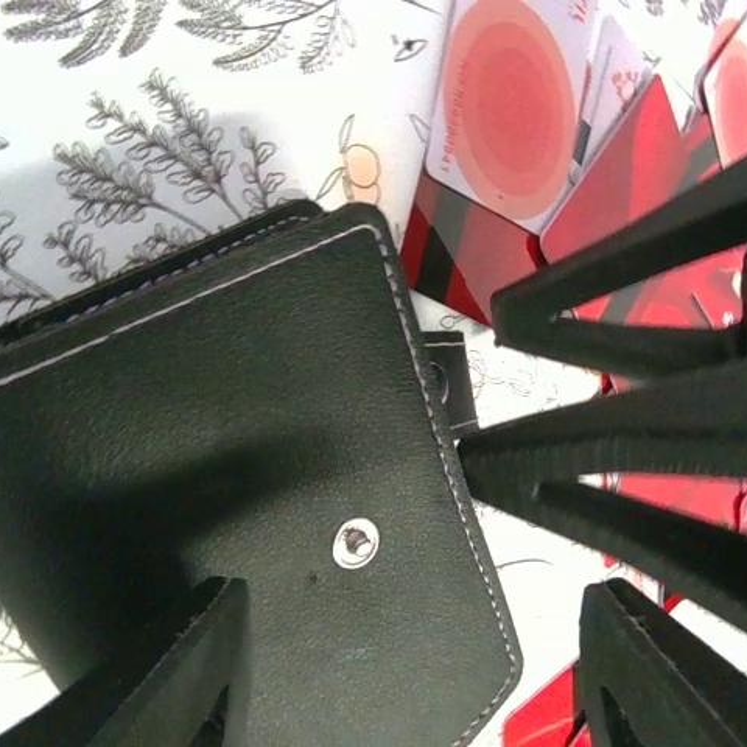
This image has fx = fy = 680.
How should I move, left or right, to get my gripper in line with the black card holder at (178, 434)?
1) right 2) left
2) left
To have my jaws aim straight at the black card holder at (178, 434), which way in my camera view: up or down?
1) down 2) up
2) up
